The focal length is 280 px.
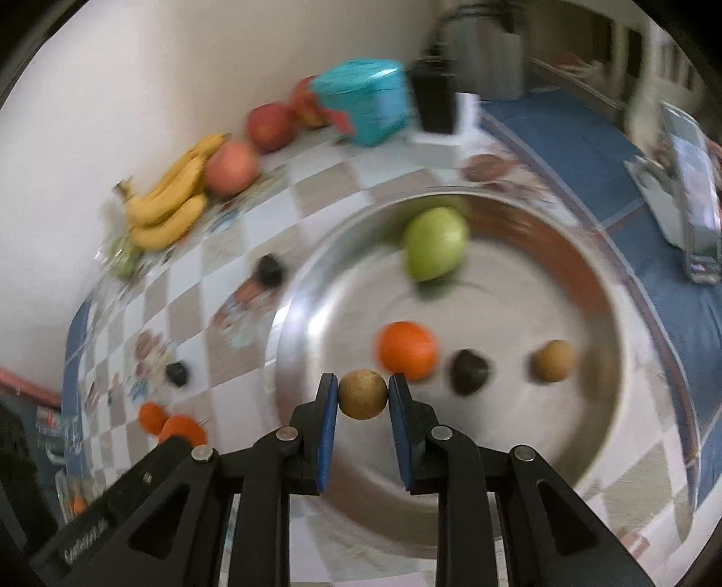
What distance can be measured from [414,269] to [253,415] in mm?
165

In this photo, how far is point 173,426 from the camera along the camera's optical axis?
139 mm

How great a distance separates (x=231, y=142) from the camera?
277 mm

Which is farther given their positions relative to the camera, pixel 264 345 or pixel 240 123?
pixel 240 123

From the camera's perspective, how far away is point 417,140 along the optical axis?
0.215 m

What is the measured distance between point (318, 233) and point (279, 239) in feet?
0.140

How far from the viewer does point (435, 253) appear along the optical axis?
16.7 cm

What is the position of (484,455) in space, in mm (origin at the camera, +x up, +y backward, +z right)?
(-45, -72, 39)

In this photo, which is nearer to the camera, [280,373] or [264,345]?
[280,373]

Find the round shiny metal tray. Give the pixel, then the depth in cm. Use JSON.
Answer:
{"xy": [519, 301], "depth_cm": 16.6}

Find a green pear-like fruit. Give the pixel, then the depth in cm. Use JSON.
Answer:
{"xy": [433, 243], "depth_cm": 16.6}

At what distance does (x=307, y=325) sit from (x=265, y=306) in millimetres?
58

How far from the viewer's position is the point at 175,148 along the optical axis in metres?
0.328

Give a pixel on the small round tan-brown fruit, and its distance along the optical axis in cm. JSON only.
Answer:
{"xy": [363, 394], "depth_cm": 11.4}

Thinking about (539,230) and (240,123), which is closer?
(539,230)

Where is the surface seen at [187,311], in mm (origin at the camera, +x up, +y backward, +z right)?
(-1, -266, -191)

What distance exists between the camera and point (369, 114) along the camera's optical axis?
0.230 m

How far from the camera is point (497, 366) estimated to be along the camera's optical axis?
15.8 cm

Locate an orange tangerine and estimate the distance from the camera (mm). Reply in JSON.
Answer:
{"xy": [408, 350], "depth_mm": 147}

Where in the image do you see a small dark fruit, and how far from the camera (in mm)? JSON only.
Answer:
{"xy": [469, 371], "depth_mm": 145}

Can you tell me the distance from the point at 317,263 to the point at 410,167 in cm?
14.1

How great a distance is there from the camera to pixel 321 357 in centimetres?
19.5
